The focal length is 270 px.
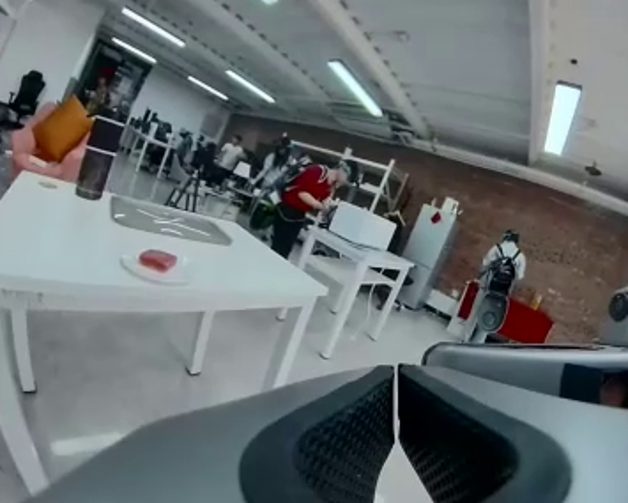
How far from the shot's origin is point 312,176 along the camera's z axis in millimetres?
2242

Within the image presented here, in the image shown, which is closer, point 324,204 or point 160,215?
point 160,215

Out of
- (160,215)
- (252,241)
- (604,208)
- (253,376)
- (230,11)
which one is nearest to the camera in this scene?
(160,215)

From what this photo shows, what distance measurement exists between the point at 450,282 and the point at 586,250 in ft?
6.757

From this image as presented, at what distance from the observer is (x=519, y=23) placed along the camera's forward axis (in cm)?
123.3

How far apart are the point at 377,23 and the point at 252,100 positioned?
432.7 cm

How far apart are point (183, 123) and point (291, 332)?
6399 mm

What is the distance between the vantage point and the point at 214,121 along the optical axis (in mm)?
6050

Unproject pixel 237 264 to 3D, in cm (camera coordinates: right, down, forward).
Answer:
(-21.1, 3.7, 76.8)

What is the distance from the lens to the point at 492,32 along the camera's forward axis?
4.878 feet

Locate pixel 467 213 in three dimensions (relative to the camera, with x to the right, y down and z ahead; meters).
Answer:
(2.312, -0.571, 3.583)

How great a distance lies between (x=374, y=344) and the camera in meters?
2.278

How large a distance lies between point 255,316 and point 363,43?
2990mm

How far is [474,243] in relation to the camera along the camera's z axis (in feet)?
11.404

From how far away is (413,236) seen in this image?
3639 mm

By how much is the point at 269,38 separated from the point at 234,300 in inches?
173.36

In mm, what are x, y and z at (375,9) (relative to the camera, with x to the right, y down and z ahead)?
(441, -2343, 1987)

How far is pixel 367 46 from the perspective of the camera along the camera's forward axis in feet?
8.392

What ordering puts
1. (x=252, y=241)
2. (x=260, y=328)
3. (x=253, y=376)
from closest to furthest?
(x=252, y=241)
(x=253, y=376)
(x=260, y=328)

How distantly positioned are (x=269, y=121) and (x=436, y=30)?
559.1 cm

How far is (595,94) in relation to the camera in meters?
1.262

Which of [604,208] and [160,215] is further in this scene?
[604,208]

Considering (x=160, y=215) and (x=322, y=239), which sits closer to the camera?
(x=160, y=215)
